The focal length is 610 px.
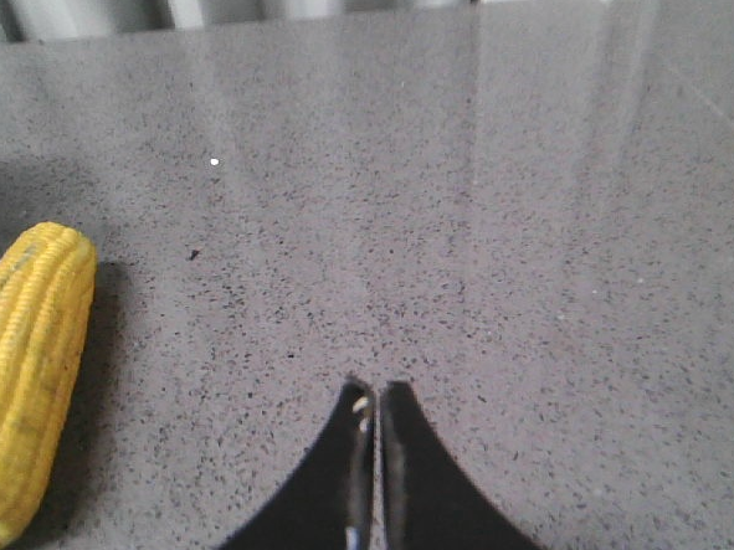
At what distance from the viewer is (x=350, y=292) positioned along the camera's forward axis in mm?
313

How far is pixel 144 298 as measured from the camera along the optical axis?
1.050 ft

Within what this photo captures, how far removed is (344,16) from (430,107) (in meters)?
0.20

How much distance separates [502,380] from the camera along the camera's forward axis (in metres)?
0.27

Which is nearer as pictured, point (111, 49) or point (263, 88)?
point (263, 88)

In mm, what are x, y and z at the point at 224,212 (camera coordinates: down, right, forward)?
(-38, -86, 369)

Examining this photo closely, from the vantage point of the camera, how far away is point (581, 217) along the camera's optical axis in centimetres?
34.3

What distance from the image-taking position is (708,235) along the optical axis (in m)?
0.33

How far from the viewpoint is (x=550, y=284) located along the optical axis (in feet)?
1.01

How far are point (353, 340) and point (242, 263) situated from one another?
0.09 m

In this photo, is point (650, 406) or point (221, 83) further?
point (221, 83)

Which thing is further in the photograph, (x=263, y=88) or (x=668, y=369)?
(x=263, y=88)

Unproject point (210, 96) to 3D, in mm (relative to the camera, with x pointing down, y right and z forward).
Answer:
(-141, -123, 480)

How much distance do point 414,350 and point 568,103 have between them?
0.837 ft

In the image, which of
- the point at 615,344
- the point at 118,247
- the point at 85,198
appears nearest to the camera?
the point at 615,344

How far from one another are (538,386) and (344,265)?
120 mm

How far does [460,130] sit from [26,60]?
40.4 cm

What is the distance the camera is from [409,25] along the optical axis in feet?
1.84

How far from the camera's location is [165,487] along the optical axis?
0.24 meters

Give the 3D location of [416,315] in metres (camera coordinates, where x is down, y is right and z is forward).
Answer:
(0.020, 0.024, 0.298)

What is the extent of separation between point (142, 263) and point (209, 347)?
0.258ft

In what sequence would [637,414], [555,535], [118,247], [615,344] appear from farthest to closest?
[118,247]
[615,344]
[637,414]
[555,535]

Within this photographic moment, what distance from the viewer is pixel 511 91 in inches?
18.01
